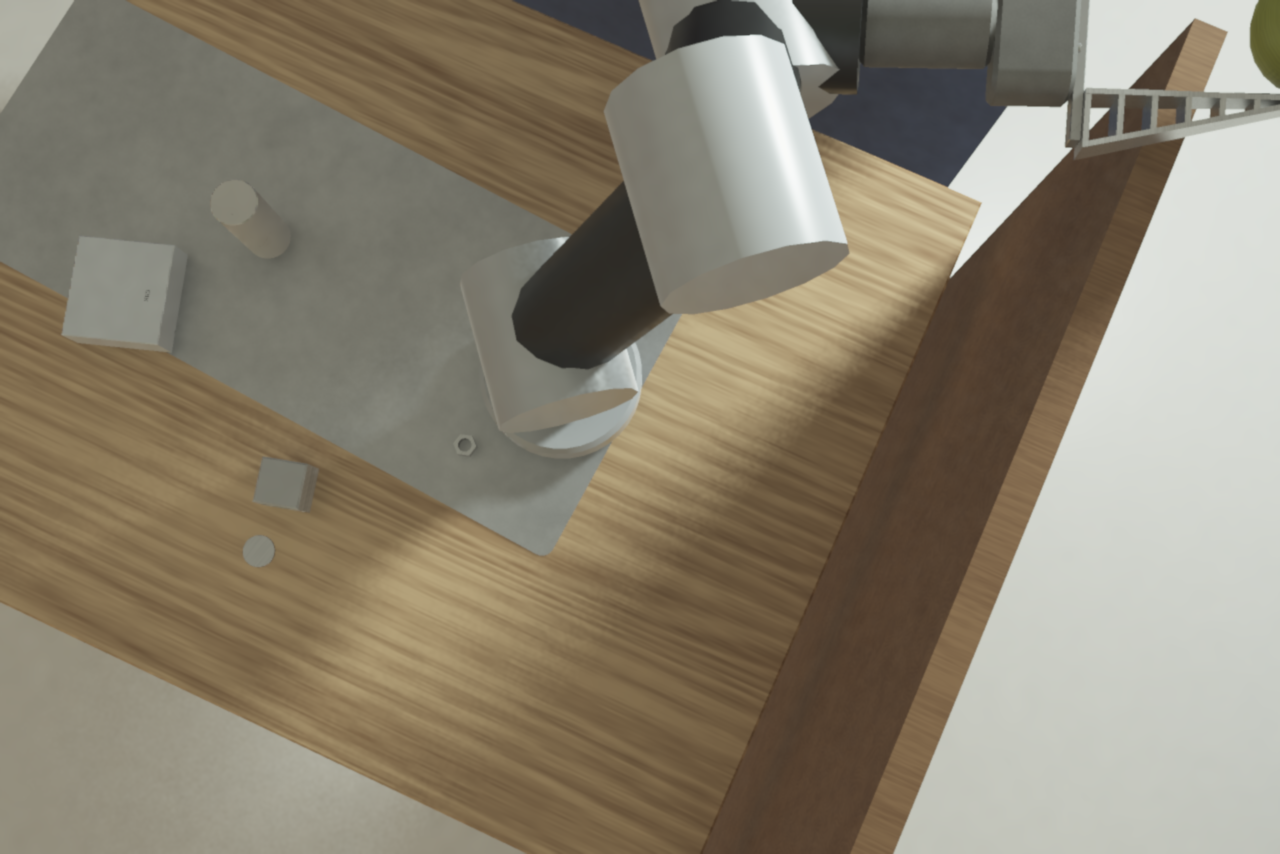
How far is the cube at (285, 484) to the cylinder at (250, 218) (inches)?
8.0 inches.

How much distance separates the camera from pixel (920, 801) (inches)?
70.0 inches.

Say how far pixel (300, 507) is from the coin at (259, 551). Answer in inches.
2.3 inches.

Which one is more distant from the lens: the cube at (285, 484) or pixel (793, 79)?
The cube at (285, 484).

